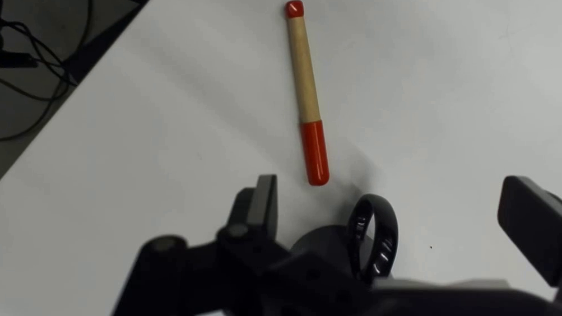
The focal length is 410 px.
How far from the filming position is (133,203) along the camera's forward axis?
1.158ft

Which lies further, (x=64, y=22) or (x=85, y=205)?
(x=64, y=22)

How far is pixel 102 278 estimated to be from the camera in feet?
1.219

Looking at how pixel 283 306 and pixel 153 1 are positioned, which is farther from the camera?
pixel 153 1

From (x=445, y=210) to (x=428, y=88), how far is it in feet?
0.341

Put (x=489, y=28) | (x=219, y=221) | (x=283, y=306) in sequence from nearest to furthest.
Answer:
1. (x=283, y=306)
2. (x=489, y=28)
3. (x=219, y=221)

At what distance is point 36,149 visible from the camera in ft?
1.139

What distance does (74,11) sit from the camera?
1.116 meters

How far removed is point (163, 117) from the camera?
334 millimetres

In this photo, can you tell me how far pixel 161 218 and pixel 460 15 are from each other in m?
0.291

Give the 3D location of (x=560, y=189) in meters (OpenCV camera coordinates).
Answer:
(0.228, 0.026, 0.321)

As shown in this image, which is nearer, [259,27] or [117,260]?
[259,27]

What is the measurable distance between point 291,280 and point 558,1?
0.327 metres

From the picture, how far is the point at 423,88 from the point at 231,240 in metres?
0.250

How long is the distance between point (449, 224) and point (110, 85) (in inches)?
11.71

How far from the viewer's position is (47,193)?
0.355 metres

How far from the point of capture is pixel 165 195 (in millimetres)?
349

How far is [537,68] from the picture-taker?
0.307 m

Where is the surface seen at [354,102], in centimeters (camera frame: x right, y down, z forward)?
(5.8, -4.4, 32.2)

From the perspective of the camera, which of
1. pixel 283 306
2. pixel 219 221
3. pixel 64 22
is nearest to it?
pixel 283 306

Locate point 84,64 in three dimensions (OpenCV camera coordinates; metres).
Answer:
(-0.496, -0.238, 1.075)

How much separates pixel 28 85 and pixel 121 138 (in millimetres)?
1048

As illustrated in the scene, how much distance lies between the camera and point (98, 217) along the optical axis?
358mm
